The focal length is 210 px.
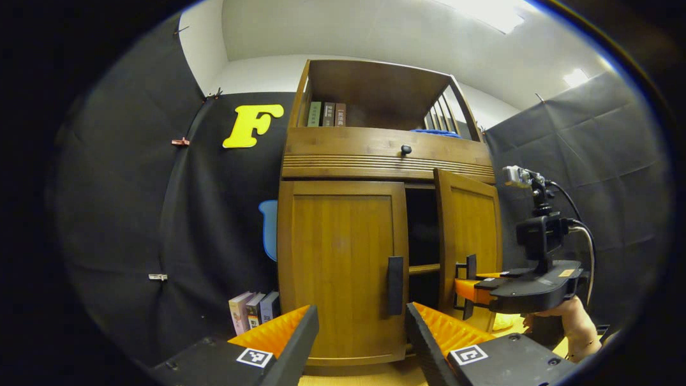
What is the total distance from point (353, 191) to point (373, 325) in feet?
1.171

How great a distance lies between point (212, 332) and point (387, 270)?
36.65 inches

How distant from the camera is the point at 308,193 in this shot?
1.437 ft

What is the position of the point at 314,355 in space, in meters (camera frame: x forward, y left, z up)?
(0.336, 0.079, -0.437)

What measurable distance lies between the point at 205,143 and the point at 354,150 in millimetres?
875

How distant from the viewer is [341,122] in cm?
78.0

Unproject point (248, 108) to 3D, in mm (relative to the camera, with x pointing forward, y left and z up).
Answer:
(1004, 549, 562)

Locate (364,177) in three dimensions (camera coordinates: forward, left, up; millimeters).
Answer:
(457, -49, 40)

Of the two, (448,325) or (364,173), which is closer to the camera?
(448,325)

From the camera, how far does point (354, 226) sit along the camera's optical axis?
429 mm

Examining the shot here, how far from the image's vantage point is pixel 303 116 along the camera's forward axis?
67.9cm

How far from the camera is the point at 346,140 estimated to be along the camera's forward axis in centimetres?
48.5

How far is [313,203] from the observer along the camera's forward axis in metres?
0.436

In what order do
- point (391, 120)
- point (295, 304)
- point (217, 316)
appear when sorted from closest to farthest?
point (295, 304)
point (217, 316)
point (391, 120)

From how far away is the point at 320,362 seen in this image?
324 mm

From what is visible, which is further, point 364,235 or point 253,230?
point 253,230

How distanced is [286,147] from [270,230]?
527mm

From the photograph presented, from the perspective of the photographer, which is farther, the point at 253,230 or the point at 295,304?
the point at 253,230

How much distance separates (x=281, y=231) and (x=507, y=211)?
4.423ft

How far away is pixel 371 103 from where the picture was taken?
3.000ft

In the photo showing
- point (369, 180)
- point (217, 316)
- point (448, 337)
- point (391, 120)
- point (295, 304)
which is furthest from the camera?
point (391, 120)

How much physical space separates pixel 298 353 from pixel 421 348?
0.071 m

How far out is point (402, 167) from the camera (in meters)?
0.465
